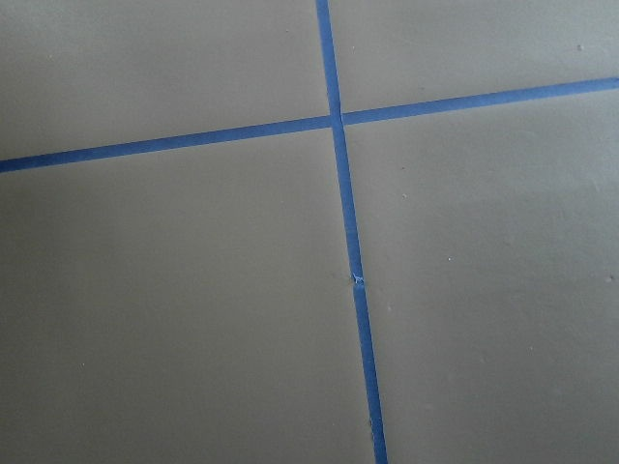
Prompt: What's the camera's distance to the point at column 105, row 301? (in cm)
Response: 37.3

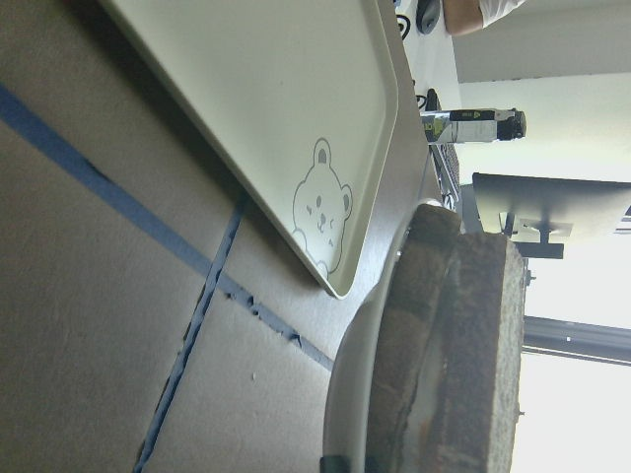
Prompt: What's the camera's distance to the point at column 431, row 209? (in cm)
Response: 15.9

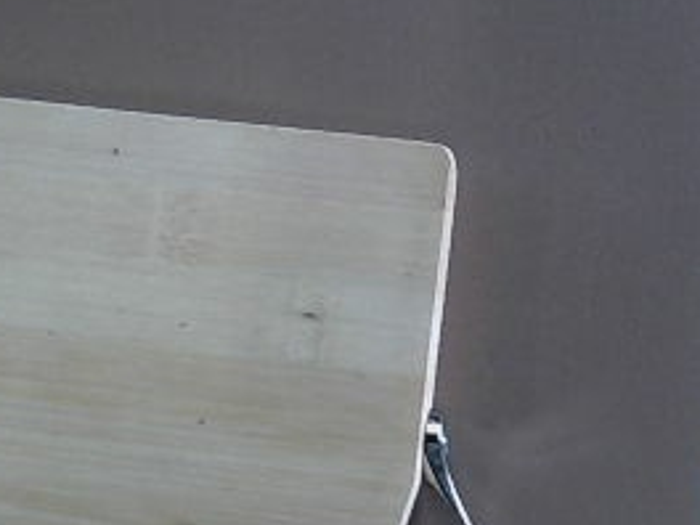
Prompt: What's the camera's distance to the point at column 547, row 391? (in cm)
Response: 29.6

